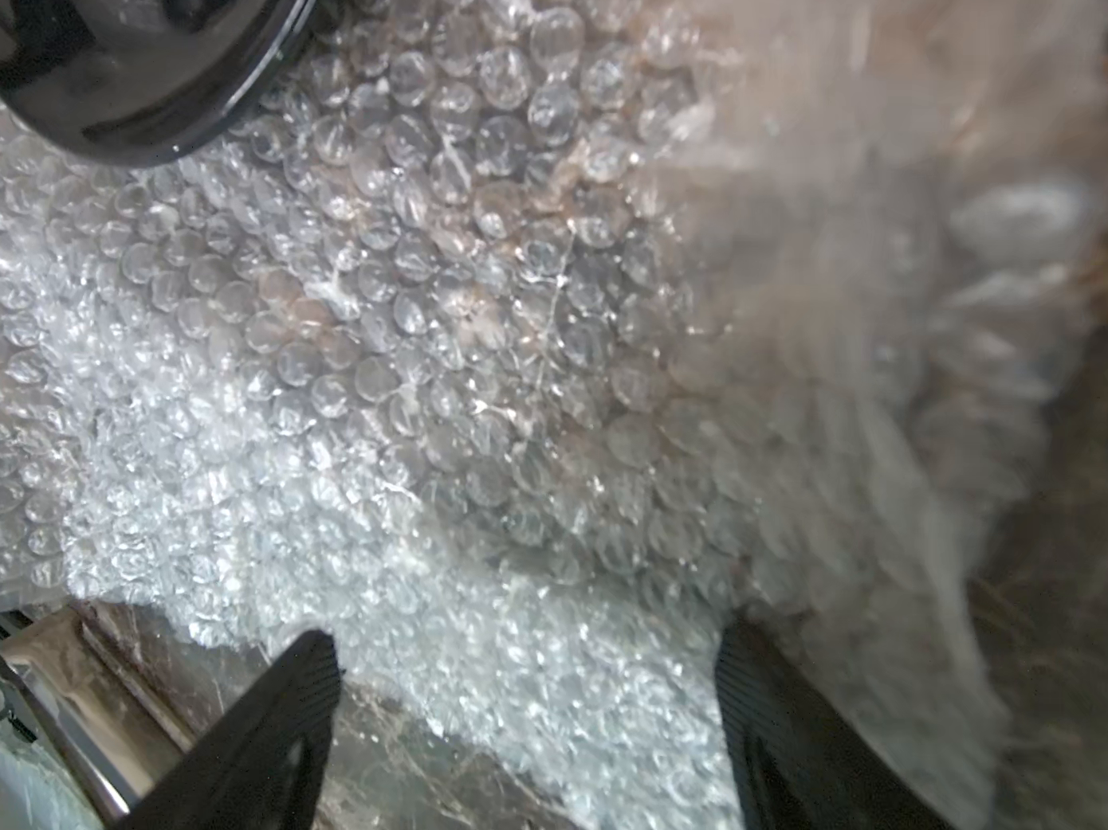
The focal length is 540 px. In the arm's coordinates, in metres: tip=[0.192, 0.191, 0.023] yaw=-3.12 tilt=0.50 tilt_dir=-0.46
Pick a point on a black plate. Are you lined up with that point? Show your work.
Black plate: at (120, 0)
Going straight down, the gripper lands at: (566, 595)
Error right in the image ≈ -0.088 m
Error up in the image ≈ 0.108 m
Image right, in the arm's axes = (cos(yaw), sin(yaw)) = (cos(-3.12), sin(-3.12)) = (-1.000, -0.022)
Image up, in the arm's axes = (-sin(yaw), cos(yaw)) = (0.022, -1.000)
Move = error right * image right + error up * image up = -0.088 * (-1.000, -0.022) + 0.108 * (0.022, -1.000) = (0.090, -0.106) m
Goal = tip + move = (0.192, 0.191) + (0.090, -0.106) = (0.282, 0.085) m
Distance to move = sqrt(0.090^2 + (-0.106)^2) = 0.139 m
Lined up (within 0.02 m)? 0.139 >= 0.02, so no
